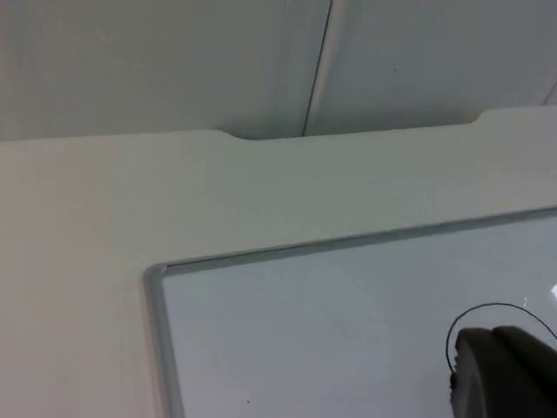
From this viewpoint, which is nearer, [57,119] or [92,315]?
[92,315]

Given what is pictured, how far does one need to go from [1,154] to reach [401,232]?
461 mm

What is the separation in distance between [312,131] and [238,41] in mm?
198

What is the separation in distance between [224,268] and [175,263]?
0.049m

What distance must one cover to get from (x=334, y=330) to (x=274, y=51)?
34.6 cm

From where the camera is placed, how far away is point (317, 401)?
1.498 ft

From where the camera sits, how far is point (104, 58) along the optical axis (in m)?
0.591

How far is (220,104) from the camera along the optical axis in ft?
2.261

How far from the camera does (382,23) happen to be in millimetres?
661

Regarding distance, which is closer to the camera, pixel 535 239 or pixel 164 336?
pixel 164 336

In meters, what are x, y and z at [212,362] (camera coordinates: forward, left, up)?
(0.468, 0.060, -0.126)

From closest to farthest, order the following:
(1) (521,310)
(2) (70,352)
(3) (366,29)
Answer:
(2) (70,352) < (1) (521,310) < (3) (366,29)

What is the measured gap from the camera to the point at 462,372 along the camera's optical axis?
4.51 inches

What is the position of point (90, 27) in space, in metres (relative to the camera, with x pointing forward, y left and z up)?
(0.561, 0.200, 0.199)

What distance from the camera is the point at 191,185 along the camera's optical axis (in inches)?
24.39

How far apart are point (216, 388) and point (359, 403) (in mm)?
124

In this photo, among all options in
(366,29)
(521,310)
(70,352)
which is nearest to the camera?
(70,352)

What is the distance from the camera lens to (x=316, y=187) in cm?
64.9

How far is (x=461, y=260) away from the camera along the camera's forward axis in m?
0.594

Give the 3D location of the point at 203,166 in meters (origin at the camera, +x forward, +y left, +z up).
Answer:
(0.645, 0.095, 0.063)

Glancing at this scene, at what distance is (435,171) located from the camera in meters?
0.703

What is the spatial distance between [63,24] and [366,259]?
1.306ft
